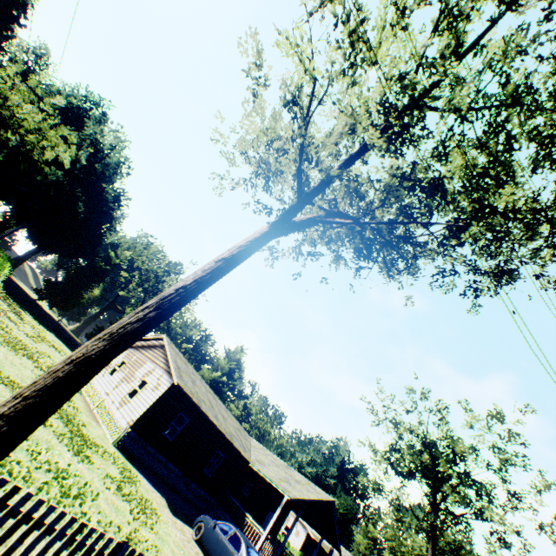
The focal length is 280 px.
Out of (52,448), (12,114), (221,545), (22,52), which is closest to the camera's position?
(52,448)

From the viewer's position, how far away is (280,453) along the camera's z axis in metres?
65.6

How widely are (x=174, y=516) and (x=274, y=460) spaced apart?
1310 cm

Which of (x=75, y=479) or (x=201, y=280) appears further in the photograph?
(x=75, y=479)

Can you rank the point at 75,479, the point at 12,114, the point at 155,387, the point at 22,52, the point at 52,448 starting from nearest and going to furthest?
the point at 75,479 → the point at 52,448 → the point at 155,387 → the point at 12,114 → the point at 22,52

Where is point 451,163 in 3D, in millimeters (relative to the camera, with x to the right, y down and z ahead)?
(7092, -4674, 11375)

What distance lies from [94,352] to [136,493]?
35.9 feet

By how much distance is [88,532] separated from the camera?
408 cm

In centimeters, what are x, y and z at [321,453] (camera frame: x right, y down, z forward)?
(1039, 4252, 6719)

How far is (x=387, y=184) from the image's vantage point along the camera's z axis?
482 inches

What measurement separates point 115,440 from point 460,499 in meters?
28.1

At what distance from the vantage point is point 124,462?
14.8 m

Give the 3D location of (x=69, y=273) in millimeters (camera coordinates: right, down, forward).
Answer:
(-53925, -1233, 71750)

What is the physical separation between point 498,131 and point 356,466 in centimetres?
7511

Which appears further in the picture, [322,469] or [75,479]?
[322,469]

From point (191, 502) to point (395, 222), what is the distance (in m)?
24.0

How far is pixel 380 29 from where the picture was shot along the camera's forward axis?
7066 millimetres

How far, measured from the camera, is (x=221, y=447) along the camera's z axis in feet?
69.3

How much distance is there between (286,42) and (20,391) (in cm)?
954

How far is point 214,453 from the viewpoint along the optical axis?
20703 millimetres

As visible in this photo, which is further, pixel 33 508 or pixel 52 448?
pixel 52 448

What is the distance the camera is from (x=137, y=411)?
56.6 feet

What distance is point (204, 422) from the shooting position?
786 inches
